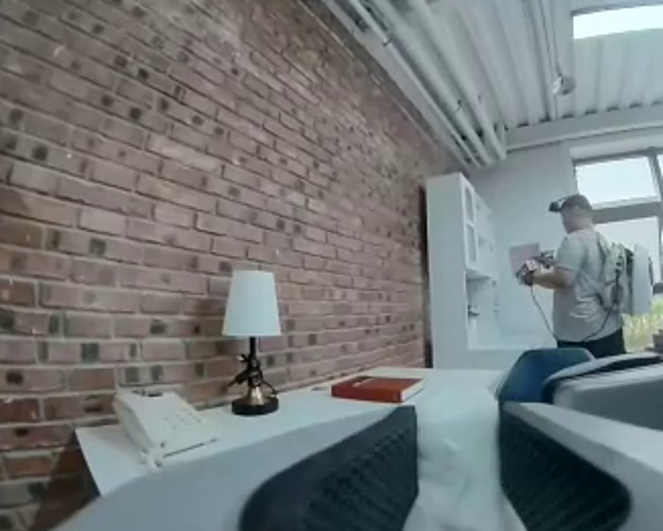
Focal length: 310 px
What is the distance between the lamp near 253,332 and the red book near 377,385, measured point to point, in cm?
40.4 cm
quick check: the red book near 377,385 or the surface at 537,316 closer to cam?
the red book near 377,385
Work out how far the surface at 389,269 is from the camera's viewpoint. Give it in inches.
66.8 in
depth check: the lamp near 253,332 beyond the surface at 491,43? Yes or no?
no
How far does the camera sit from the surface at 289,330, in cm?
114.8 cm
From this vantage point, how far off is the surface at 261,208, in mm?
1111 mm
